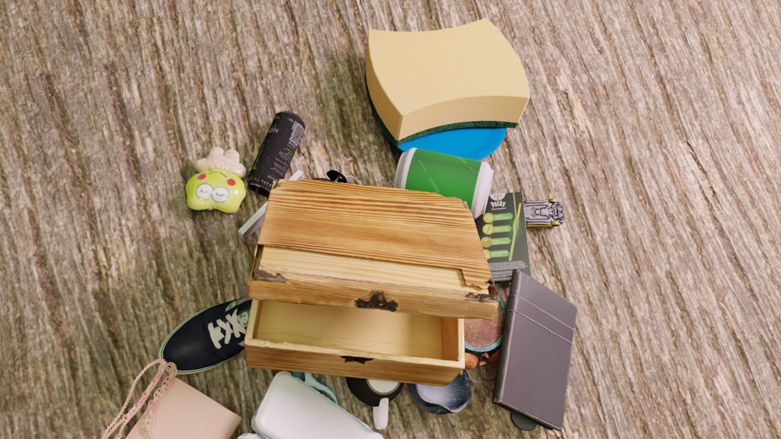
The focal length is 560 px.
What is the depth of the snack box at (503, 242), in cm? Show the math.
Edges: (497, 193), (507, 281)
True size across the line of sight: about 14.8 cm
Apparent size = sqrt((507 - 497)^2 + (281 - 193)^2) = 89 px
Depth = focal length * true size / apparent size = 560 * 14.8 / 89 = 93.1 cm
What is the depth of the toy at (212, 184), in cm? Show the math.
Edges: (216, 146), (216, 210)
True size across the line of sight: about 10.0 cm
Apparent size = 210 - 146 = 64 px
Depth = focal length * true size / apparent size = 560 * 10.0 / 64 = 87.5 cm
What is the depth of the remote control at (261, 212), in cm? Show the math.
Edges: (303, 173), (241, 236)
True size across the line of sight: about 14.0 cm
Apparent size = sqrt((303 - 241)^2 + (236 - 173)^2) = 88 px
Depth = focal length * true size / apparent size = 560 * 14.0 / 88 = 89.1 cm
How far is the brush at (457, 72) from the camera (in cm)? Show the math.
Edges: (368, 89), (523, 66)
True size across the line of sight: about 26.4 cm
Apparent size = sqrt((523 - 368)^2 + (89 - 66)^2) = 157 px
Depth = focal length * true size / apparent size = 560 * 26.4 / 157 = 94.2 cm
